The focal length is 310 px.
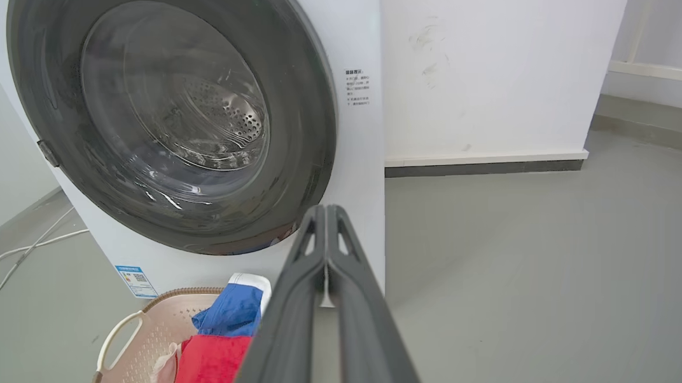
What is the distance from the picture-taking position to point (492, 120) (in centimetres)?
103.5

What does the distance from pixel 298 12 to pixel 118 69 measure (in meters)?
0.310

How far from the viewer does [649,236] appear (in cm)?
81.8

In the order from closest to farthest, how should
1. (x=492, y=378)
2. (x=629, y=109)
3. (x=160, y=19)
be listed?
(x=160, y=19)
(x=492, y=378)
(x=629, y=109)

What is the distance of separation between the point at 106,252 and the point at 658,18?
2.035m

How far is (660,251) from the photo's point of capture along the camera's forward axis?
0.774 m

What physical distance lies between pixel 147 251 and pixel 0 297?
0.642 meters

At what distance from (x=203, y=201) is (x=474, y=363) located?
1.895 ft

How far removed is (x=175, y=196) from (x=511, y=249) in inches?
31.40

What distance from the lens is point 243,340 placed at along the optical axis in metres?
0.497

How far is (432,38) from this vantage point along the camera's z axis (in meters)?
0.922

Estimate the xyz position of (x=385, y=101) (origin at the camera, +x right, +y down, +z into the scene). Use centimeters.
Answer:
(14.2, -29.0, 102.7)

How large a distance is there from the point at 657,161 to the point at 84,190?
5.351ft

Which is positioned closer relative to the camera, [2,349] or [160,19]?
[160,19]

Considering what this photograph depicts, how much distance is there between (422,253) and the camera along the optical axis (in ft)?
2.773

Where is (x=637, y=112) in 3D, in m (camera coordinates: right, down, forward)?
(1.234, -0.331, 1.344)

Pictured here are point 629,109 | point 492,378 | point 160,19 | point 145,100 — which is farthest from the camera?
point 629,109

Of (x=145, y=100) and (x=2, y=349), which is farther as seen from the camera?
(x=2, y=349)

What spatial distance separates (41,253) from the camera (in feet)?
3.210

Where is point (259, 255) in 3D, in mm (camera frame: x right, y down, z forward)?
(-161, 124, 607)

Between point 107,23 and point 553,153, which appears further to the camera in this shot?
point 553,153

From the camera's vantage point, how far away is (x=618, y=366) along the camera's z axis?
565 millimetres

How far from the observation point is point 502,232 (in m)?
0.885
